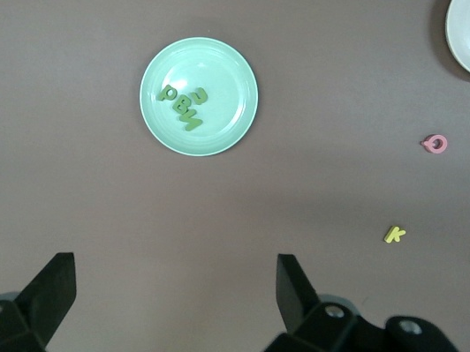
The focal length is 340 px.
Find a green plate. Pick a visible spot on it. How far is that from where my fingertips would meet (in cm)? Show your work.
Where the fingertips would meet: at (175, 273), depth ≈ 16.4 cm
Green plate: at (199, 85), depth ≈ 59.4 cm
Forward = object depth - fingertip depth = 59.4 - 16.4 = 43.0 cm
Right of the fingertips ≈ 1.4 cm
Down from the fingertips ≈ -16.4 cm
Distance = sqrt(forward^2 + right^2 + down^2) = sqrt(43.0^2 + 1.4^2 + (-16.4)^2) = 46.0 cm
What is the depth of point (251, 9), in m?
0.582
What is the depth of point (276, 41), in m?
0.587
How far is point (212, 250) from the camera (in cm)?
63.5
